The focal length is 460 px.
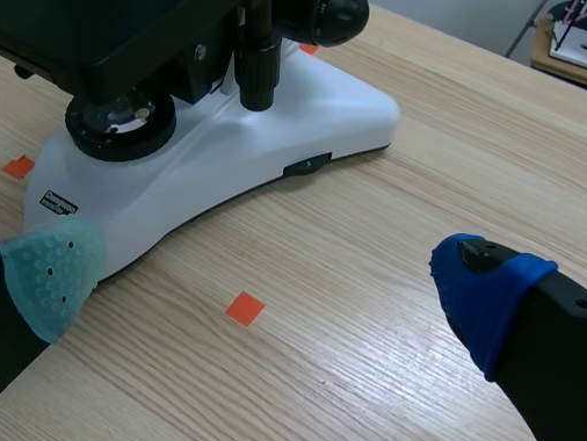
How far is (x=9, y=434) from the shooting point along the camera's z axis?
0.821 feet

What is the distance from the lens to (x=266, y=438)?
0.850 feet

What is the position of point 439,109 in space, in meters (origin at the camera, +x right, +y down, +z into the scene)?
(0.139, -0.105, 0.433)

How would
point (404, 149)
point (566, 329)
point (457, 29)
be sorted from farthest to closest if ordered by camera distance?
point (457, 29) > point (404, 149) > point (566, 329)

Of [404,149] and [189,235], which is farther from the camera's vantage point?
[404,149]

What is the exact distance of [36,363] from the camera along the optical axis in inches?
10.74

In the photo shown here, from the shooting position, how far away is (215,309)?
30.2 cm

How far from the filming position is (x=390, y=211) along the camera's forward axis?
359 mm

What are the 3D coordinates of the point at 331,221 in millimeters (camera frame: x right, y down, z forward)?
(29, 1, 350)

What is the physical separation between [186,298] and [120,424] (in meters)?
0.09

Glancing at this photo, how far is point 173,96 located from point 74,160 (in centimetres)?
7.4

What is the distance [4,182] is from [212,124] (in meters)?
0.18

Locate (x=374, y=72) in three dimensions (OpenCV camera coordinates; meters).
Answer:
(0.081, -0.148, 0.457)

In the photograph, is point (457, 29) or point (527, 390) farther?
point (457, 29)

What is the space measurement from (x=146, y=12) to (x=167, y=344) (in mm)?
196

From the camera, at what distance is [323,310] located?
30.7 centimetres

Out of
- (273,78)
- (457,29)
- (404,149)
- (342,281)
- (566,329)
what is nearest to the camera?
(566,329)

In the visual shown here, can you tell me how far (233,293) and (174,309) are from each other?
40 mm

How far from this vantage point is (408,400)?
0.907ft

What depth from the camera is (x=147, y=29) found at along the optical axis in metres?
0.17

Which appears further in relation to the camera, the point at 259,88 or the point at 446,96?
the point at 446,96

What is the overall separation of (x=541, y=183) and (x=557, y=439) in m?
0.36

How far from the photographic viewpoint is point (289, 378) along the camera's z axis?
27.9 centimetres
